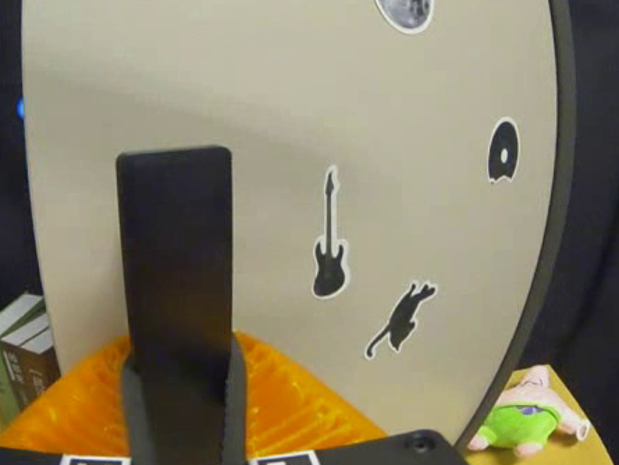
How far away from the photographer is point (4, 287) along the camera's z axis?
0.762m

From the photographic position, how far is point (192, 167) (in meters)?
0.118

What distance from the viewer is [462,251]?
253mm

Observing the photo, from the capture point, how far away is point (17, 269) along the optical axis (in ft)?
2.475

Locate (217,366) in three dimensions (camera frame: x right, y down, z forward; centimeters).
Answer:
(-2.7, 5.0, 14.0)

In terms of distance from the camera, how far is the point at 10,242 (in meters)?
0.737

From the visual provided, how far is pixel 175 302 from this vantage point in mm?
125

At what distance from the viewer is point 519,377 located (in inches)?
26.35

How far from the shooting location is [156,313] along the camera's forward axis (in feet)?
0.402

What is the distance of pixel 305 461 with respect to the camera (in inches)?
3.36
